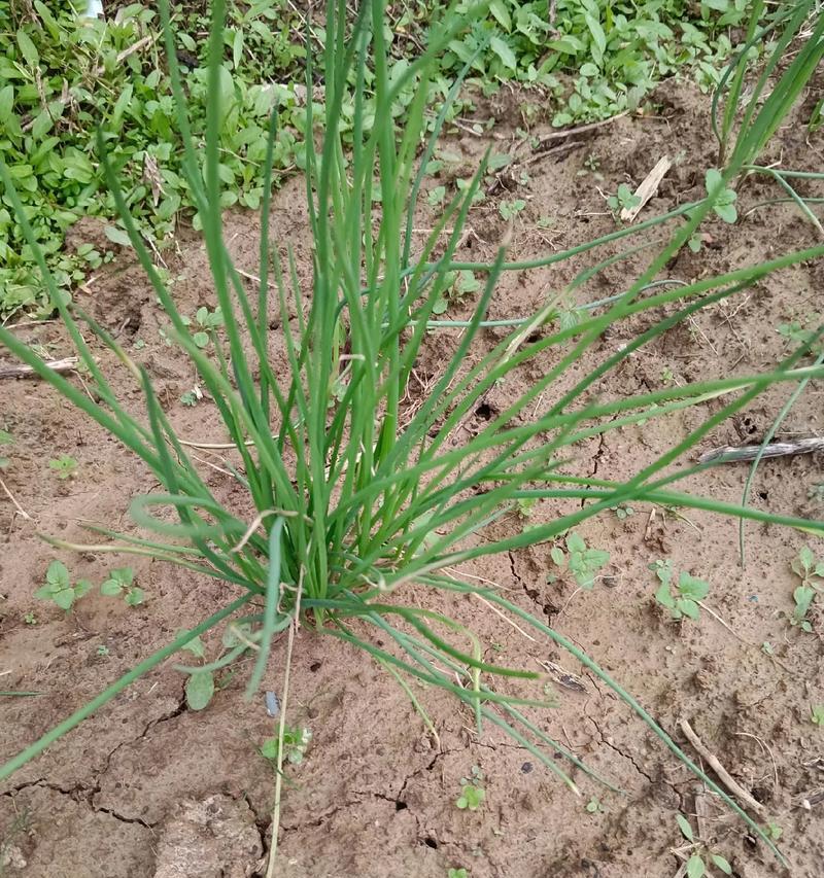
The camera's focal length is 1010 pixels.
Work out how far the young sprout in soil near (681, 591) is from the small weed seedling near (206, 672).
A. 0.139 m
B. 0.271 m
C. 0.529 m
B. 0.271 m
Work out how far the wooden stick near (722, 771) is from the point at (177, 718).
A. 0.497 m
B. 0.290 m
B. 0.290 m
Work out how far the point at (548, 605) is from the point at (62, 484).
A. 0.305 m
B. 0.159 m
A. 0.305 m
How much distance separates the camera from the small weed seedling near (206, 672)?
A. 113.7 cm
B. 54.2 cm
B. 54.2 cm
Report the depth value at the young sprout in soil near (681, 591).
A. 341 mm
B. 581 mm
B. 581 mm
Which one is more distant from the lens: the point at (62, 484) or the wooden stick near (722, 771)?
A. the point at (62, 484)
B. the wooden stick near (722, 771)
A. the point at (62, 484)
